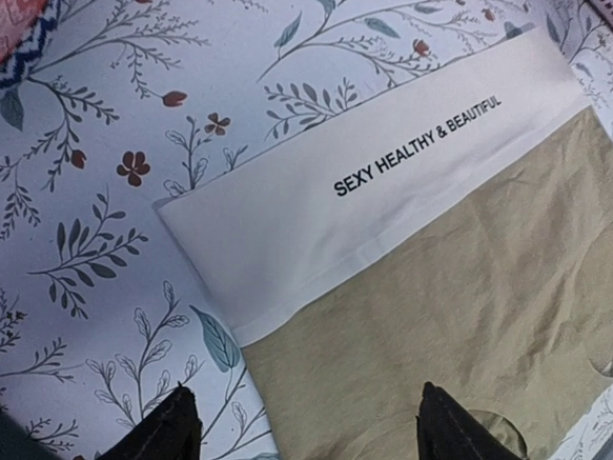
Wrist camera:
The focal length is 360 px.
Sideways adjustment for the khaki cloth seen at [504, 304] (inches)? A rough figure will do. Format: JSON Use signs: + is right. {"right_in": 5}
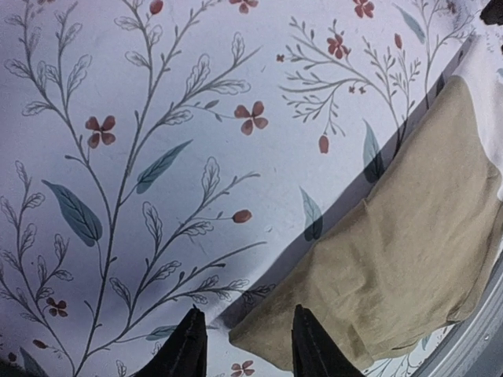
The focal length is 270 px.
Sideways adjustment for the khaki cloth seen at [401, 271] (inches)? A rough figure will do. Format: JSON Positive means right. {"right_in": 3}
